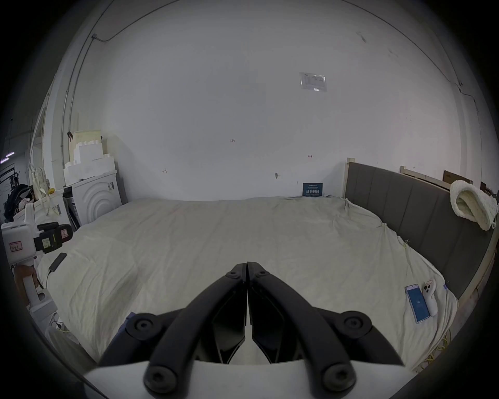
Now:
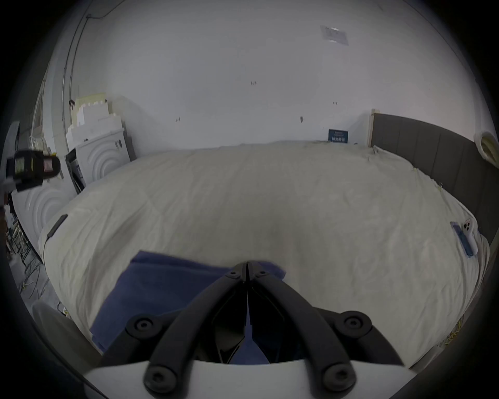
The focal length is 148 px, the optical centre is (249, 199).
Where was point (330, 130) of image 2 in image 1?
[304, 184]
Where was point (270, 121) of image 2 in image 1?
[246, 178]
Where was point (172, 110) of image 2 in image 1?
[160, 161]
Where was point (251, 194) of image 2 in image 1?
[209, 272]
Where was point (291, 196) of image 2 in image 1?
hidden
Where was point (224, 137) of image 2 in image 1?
[206, 192]
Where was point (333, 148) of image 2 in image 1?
[304, 205]
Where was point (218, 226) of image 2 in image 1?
[182, 298]
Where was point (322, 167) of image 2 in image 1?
[278, 240]
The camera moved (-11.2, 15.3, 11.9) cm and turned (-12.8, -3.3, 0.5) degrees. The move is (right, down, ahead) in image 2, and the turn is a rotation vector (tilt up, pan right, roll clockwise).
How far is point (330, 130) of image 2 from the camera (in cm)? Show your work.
Match in image 1: (304, 184)
Lens distortion: too large to triangulate
Depth ≈ 95.7 cm
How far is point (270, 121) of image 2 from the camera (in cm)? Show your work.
Match in image 1: (246, 178)
Lens distortion: too large to triangulate
Depth ≈ 98.9 cm
